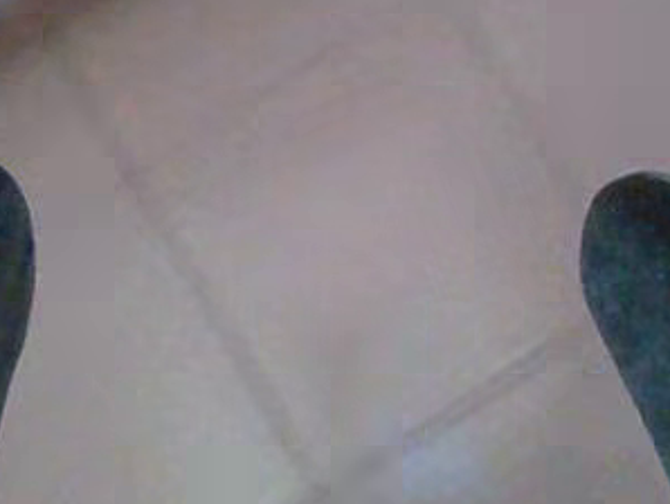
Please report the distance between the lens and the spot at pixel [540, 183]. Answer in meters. 0.722 meters
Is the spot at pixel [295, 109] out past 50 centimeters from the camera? yes
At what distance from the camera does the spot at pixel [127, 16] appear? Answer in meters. 0.749 meters
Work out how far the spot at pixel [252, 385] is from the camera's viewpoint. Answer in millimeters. 713 millimeters
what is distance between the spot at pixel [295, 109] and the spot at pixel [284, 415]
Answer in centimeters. 24.1 centimeters
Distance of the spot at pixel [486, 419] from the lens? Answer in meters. 0.705 meters
